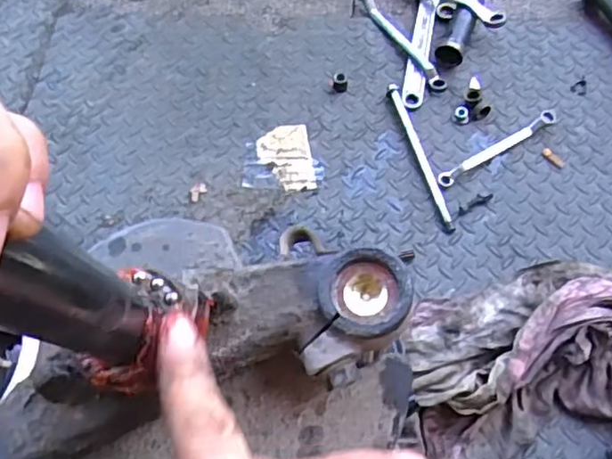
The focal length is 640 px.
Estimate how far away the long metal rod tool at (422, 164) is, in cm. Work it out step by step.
Edges: (389, 84), (450, 232)
True size across the line of sight ≈ 21.0 cm
Size in pixels = √((450 − 389)² + (232 − 84)²) = 160 px
Distance from the camera = focal length × true size ÷ size in pixels = 640 × 21.0 ÷ 160 = 84.0 cm
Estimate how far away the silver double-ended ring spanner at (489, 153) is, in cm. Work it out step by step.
Edges: (438, 184), (555, 113)
True size across the line of sight ≈ 18.1 cm
Size in pixels = √((555 − 438)² + (184 − 113)²) = 137 px
Distance from the camera = focal length × true size ÷ size in pixels = 640 × 18.1 ÷ 137 = 84.6 cm
